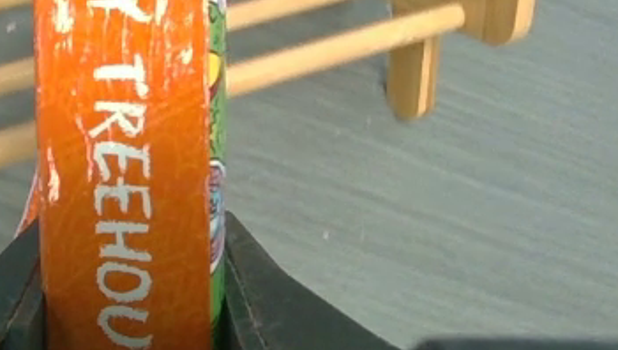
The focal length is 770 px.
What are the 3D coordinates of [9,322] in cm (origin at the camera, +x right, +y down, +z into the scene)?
(-3.4, 1.7, 8.4)

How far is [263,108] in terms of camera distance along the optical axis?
1.510 feet

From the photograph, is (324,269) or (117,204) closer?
(117,204)

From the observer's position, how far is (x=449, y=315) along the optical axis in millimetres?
472

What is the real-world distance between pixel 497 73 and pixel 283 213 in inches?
7.45

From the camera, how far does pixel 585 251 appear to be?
0.526 metres

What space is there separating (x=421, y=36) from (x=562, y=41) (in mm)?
204

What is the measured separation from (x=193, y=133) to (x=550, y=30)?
52.1 cm

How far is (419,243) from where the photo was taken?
0.478 metres

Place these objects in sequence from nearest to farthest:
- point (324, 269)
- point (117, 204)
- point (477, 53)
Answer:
point (117, 204)
point (324, 269)
point (477, 53)

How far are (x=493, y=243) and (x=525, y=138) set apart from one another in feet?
0.257

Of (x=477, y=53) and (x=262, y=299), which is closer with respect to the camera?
(x=262, y=299)

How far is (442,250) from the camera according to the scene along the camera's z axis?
482 mm

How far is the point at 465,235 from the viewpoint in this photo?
1.616ft

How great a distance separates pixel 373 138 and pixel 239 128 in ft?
0.284

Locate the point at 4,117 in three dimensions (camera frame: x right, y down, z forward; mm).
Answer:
(-165, -31, 393)

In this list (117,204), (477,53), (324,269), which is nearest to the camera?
(117,204)

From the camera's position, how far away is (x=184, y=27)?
88mm

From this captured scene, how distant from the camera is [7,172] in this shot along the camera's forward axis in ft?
1.265

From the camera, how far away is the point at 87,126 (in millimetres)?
89

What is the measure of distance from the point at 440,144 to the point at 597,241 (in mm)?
119

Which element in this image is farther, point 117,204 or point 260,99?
point 260,99

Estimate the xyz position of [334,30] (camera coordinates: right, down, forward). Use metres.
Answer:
(0.015, -0.092, 0.496)
